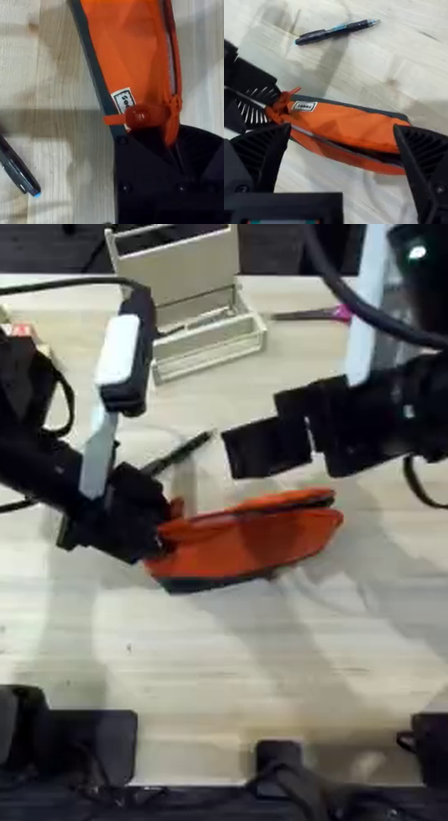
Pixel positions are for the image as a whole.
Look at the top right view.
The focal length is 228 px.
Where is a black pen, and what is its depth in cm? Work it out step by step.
Pixel: (334, 31)
Opposite edges: (295, 41), (379, 20)
Apparent size = sqrt((379 - 295)^2 + (41 - 20)^2) = 87 px
Real size ≈ 14.4 cm
Distance = focal length * real size / apparent size = 228 * 14.4 / 87 = 37.7 cm
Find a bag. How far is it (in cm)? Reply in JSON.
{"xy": [350, 127], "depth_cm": 29.0}
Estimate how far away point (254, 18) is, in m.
0.428
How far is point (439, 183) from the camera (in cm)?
11.5
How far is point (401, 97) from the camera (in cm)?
35.0
